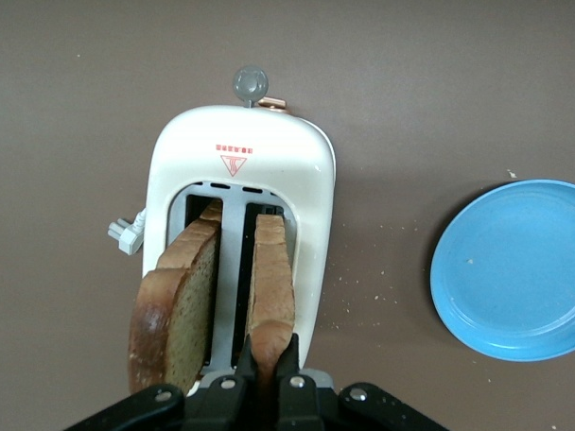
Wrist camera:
Question: From where this photo was taken, how far away is the surface at [8, 423] (meters)?
Answer: 0.503 m.

Question: From where the camera sits, does the surface at [568, 391] lie nearer than the surface at [181, 314]? Return a boolean.
Answer: False

Question: Can you estimate how far the surface at [380, 233] is from the surface at [26, 291] (meters)?
Answer: 0.438 m.

Question: How far is the surface at [287, 134] from me, looking through this camera (meters)?
Answer: 0.234 m.

Question: Work out how far the surface at [287, 134] is from the surface at [8, 423]. (in meters)
Answer: 0.573 m.

Question: What distance is the surface at [26, 291] from the camera at (meters)?
Answer: 0.458 m.

